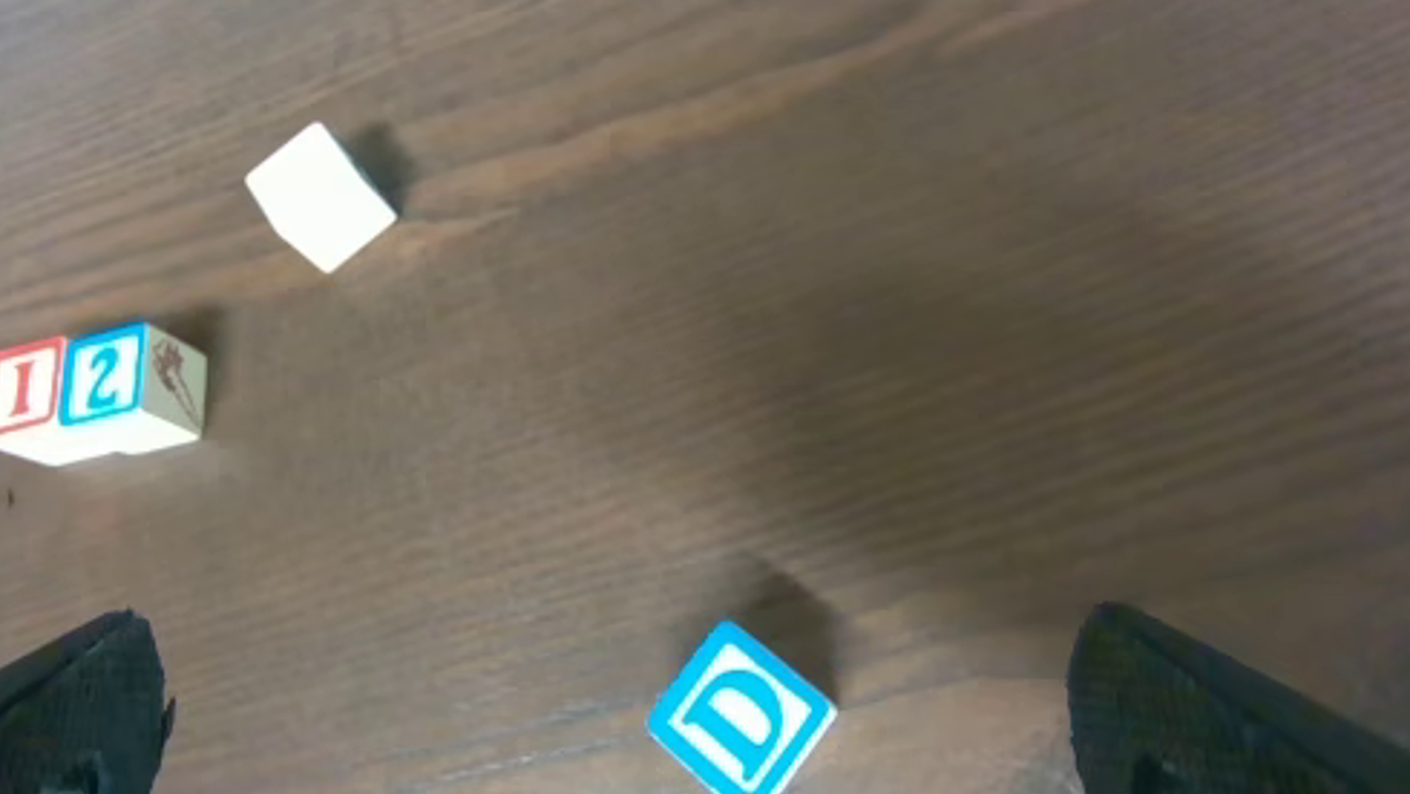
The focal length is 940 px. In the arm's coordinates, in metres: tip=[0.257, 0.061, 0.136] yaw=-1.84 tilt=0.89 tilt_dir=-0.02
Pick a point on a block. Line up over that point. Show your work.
Block: pixel (740, 717)
Spot straight below the gripper: (759, 724)
Offset right in the image ≈ -0.005 m
Offset up in the image ≈ 0.002 m
Image right, in the arm's axes = (cos(yaw), sin(yaw)) = (cos(-1.84), sin(-1.84)) = (-0.266, -0.964)
Image up, in the arm's axes = (-sin(yaw), cos(yaw)) = (0.964, -0.266)
Move = offset right * image right + offset up * image up = -0.005 * (-0.266, -0.964) + 0.002 * (0.964, -0.266) = (0.003, 0.004) m
Target = tip + move = (0.257, 0.061) + (0.003, 0.004) = (0.260, 0.065) m
Length of the move = sqrt(0.003^2 + 0.004^2) = 0.005 m
Lined up already (within 0.02 m)? 0.005 < 0.02, so yes
